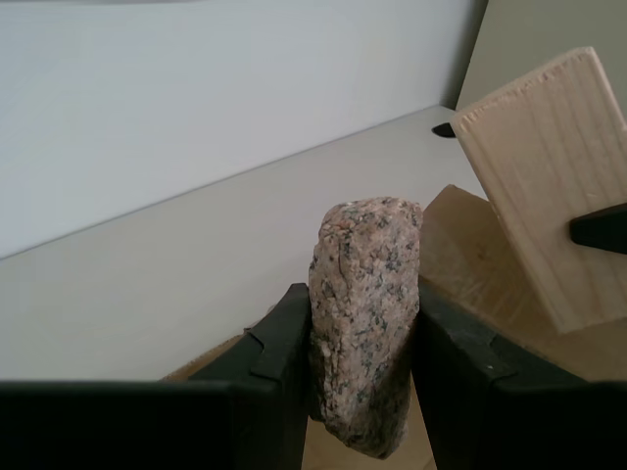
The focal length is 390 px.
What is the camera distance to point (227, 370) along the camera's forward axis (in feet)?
0.201

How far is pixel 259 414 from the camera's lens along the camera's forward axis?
48 mm

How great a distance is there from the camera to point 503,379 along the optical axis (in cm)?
5.9

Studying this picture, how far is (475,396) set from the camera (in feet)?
0.207

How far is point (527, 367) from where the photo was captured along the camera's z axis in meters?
0.062

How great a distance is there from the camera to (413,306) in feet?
0.288

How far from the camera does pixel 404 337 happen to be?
87 mm

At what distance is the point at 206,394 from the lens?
0.035m
